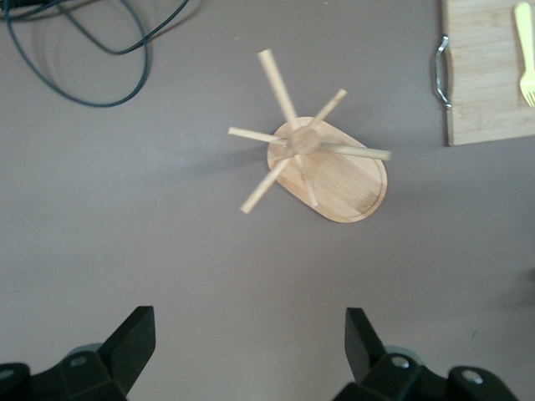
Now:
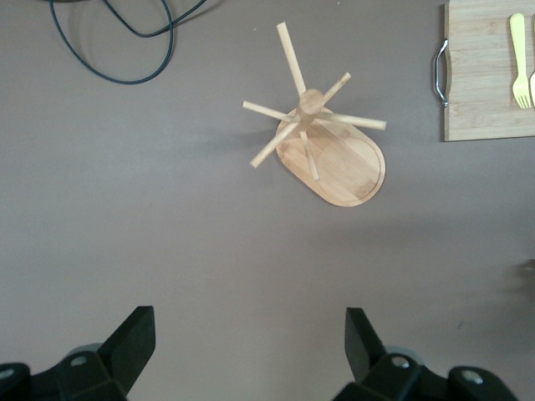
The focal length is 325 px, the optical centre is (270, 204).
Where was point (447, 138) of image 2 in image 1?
[452, 142]
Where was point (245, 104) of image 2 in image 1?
[231, 131]
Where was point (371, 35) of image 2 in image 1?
[364, 36]
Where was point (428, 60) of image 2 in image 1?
[427, 59]
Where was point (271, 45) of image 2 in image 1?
[255, 54]
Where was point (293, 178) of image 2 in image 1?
[290, 196]
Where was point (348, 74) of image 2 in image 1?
[342, 91]
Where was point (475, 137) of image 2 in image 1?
[481, 140]
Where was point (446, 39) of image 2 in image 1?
[446, 36]
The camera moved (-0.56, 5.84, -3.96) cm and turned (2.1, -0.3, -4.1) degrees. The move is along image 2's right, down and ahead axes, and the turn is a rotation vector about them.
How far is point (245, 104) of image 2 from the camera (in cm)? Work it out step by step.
Same point in image 1: (231, 131)
Lens distortion: small
Without the rotation = (231, 131) rotated by (-2.1, 0.3, 4.1) degrees = (238, 141)
Disparity in y = 141 - 104 = 37 px
Pixels from centre = 141 - 204 = -63 px
Depth = (focal length · move down - pixels from centre · move ahead) / disparity = (325 · 5.84 - (-63) · (-3.96)) / 37 = (1898 - 249.48) / 37 = 1648.52 / 37 = 44.6 cm
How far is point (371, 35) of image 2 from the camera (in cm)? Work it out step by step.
Same point in image 1: (364, 36)
Lens distortion: small
Without the rotation = (364, 36) rotated by (-2.1, 0.3, 4.1) degrees = (375, 58)
Disparity in y = 58 - 35 = 23 px
Pixels from centre = 58 - 204 = -146 px
Depth = (focal length · move down - pixels from centre · move ahead) / disparity = (325 · 5.84 - (-146) · (-3.96)) / 23 = (1898 - 578.16) / 23 = 1319.84 / 23 = 57.4 cm
